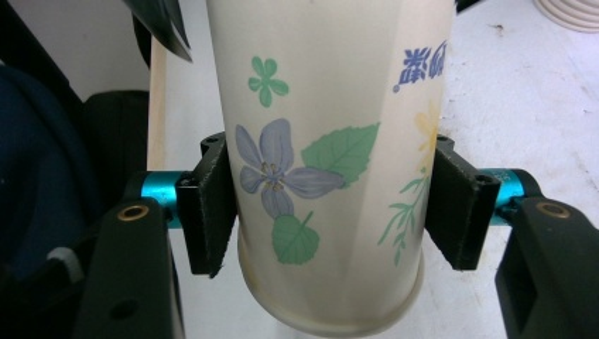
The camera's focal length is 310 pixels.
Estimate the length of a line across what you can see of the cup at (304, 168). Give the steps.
Real size ≈ 5.1 cm
Endpoints: (232, 168), (430, 168)
Size in the image = 430 − 232 = 198 px
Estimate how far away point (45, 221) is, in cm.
22.5
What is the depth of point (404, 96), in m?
0.065
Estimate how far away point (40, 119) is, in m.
0.252
